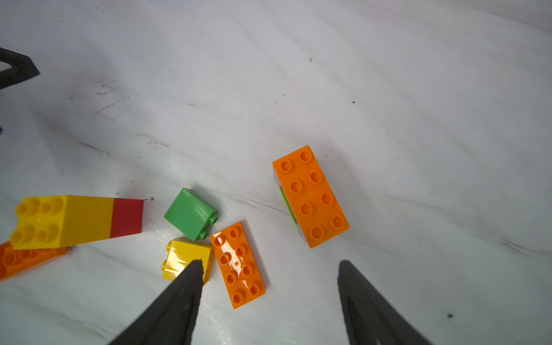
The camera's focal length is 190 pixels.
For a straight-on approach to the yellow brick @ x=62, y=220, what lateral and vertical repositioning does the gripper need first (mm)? Left 137 millimeters and up 1 millimeter.
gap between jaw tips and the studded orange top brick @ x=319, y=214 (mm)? Roughly 56 millimeters.
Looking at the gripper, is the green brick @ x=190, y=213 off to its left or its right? Left.
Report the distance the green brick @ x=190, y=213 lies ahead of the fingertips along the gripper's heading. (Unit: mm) Roughly 81 millimeters.
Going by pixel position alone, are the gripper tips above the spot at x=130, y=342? Yes.
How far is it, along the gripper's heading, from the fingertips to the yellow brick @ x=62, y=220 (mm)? Roughly 34 millimeters.
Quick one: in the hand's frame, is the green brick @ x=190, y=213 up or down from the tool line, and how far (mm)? Go 31 millimeters down.
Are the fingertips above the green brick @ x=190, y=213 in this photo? No.
